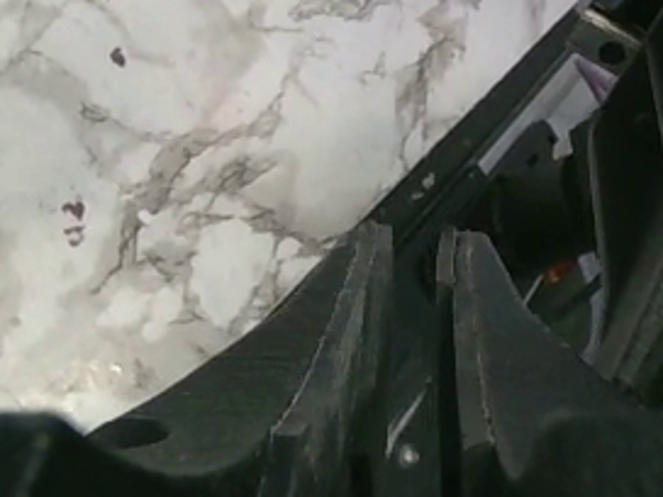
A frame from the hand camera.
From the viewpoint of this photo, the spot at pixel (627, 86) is 0.19 m away.
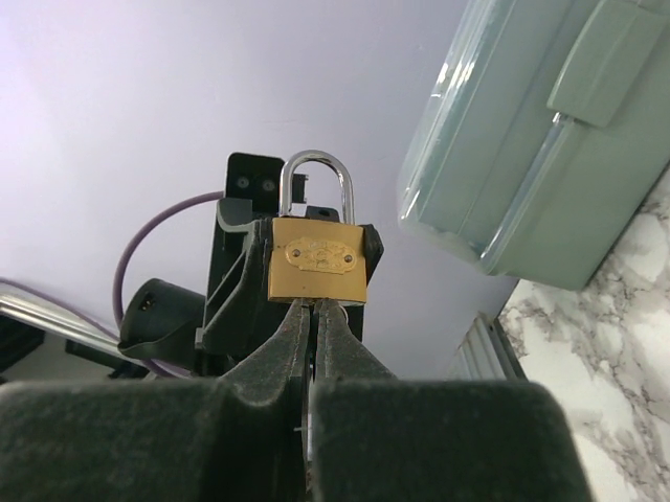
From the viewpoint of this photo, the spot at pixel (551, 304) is 0.49 m away.
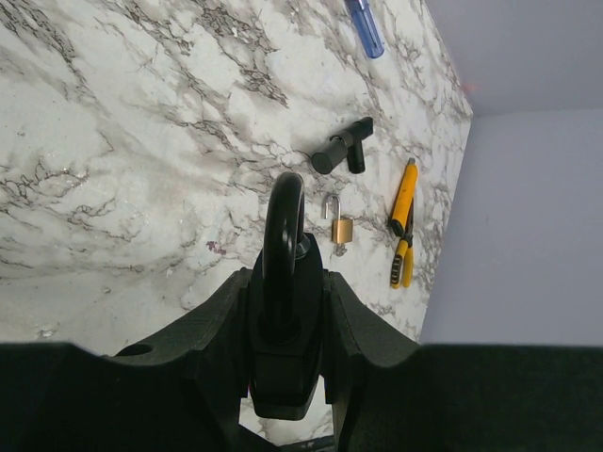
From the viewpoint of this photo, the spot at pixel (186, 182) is 0.32 m away.
